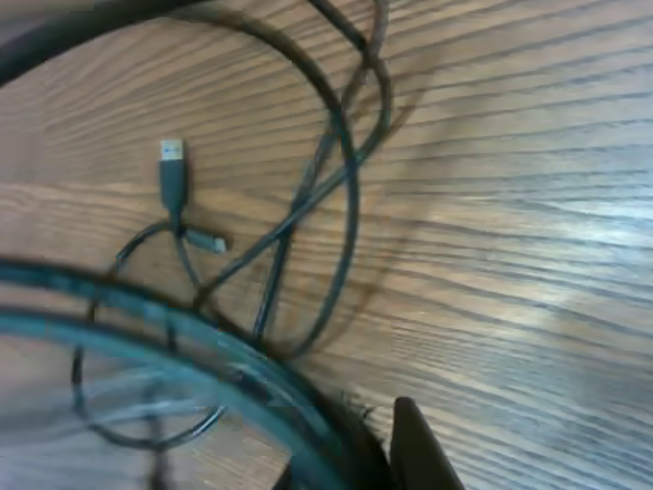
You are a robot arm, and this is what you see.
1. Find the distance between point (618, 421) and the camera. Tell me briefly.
The depth is 6.2 in.
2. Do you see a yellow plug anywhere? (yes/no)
no
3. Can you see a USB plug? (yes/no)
yes
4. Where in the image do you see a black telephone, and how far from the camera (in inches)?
I can't spot any black telephone.
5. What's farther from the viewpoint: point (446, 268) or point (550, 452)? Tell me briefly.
Looks like point (446, 268).
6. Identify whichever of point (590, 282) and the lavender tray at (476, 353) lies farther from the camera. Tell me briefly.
This photo doesn't show any lavender tray.
